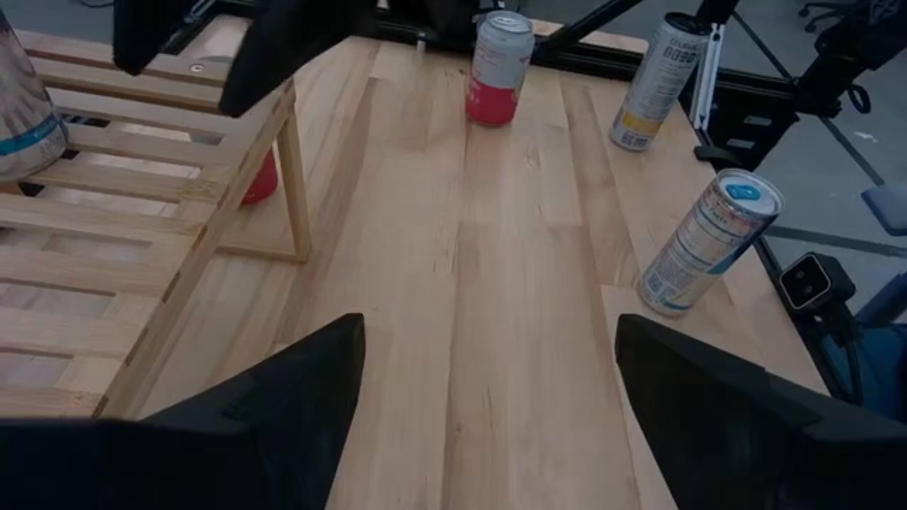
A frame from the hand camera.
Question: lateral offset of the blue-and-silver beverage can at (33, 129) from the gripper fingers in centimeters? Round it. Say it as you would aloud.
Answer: Left by twenty centimetres

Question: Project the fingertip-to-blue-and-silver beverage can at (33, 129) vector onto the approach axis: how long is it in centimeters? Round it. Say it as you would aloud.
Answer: Twelve centimetres

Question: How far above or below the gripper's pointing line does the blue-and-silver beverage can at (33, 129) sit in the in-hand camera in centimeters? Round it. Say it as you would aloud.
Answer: Up by four centimetres

